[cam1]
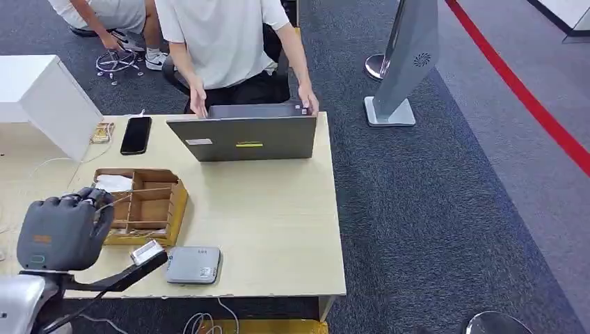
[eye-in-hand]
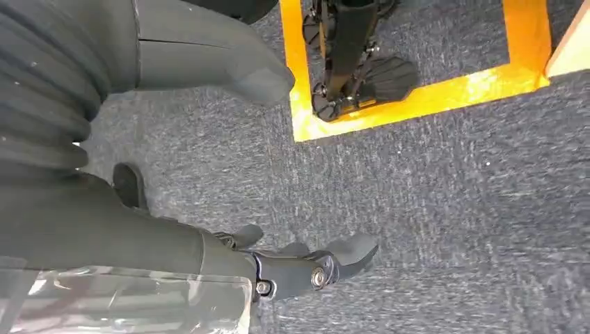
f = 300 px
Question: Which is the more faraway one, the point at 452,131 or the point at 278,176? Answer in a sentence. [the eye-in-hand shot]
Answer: Seen from the camera, of the point at 452,131 and the point at 278,176 the further one is the point at 278,176.

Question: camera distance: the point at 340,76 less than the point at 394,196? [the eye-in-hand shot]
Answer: yes

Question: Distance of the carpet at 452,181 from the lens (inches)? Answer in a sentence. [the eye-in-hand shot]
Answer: The carpet at 452,181 appears at a camera distance of 21.3 inches.

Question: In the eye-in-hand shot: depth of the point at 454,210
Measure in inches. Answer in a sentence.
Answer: In camera coordinates, the point at 454,210 has a depth of 21.3 inches.

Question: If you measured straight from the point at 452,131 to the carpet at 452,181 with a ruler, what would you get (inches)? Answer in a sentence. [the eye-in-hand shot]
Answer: The distance from the point at 452,131 to the carpet at 452,181 is 3.5 inches.

